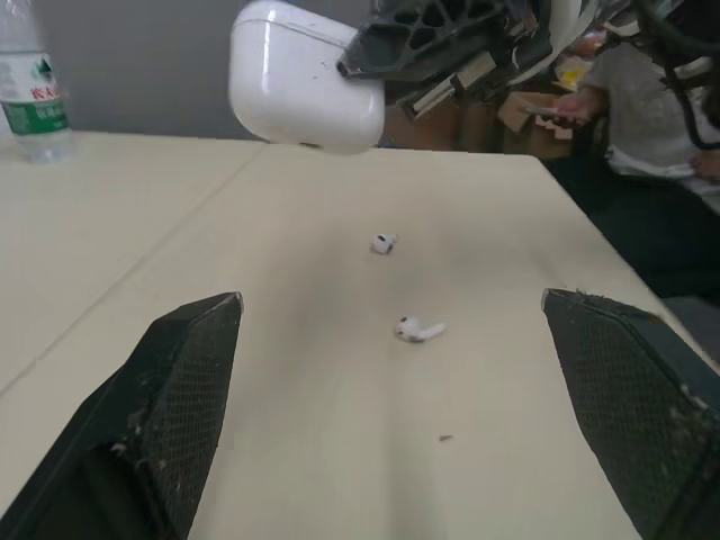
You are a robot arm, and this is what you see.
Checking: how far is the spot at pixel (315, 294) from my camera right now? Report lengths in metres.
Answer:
Roughly 0.315 metres from the viewpoint.
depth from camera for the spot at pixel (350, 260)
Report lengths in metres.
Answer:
Estimated at 0.356 metres.
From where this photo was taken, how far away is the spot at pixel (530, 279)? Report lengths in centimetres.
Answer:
It's about 34.2 centimetres away.
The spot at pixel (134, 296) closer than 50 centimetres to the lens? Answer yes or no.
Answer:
yes
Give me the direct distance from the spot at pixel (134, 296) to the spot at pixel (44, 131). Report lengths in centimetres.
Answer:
They're about 36.4 centimetres apart.
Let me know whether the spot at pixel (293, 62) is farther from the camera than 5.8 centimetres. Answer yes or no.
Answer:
yes
